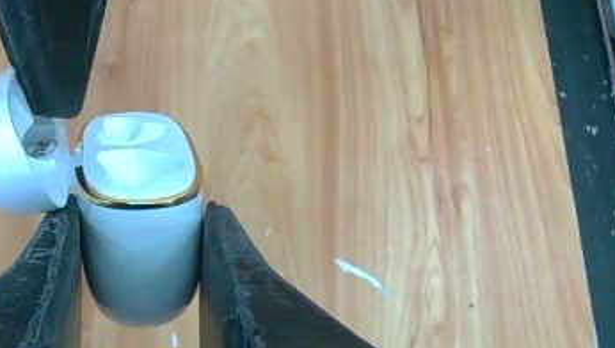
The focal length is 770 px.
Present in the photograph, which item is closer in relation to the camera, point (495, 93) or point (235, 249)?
point (235, 249)

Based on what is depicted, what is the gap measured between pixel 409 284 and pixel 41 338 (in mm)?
357

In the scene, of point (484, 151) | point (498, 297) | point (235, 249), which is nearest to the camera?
point (235, 249)

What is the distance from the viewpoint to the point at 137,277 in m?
0.129

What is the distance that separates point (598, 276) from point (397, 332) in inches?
4.14

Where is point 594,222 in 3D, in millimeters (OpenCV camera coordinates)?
(146, 25, 440)

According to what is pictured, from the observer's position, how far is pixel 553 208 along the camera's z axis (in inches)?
17.31

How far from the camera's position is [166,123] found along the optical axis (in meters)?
0.134

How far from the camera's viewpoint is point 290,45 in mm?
480

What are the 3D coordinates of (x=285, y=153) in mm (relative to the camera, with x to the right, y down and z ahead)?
(-15, -12, 455)

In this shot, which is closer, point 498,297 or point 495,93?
point 498,297

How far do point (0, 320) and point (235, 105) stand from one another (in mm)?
386

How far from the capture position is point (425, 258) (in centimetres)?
43.2

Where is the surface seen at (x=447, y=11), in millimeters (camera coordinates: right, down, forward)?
(81, -99, 484)

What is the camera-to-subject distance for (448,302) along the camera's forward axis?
0.423 m

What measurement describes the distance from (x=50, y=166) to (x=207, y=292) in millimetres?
34

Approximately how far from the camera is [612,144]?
17.92 inches

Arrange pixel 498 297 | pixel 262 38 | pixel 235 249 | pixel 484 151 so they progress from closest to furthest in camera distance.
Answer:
1. pixel 235 249
2. pixel 498 297
3. pixel 484 151
4. pixel 262 38

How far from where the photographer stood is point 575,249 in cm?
43.2

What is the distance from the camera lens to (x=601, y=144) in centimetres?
45.5

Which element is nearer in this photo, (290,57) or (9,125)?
(9,125)

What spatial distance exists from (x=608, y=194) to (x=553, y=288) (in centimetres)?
6.2

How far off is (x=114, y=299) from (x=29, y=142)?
1.23 inches
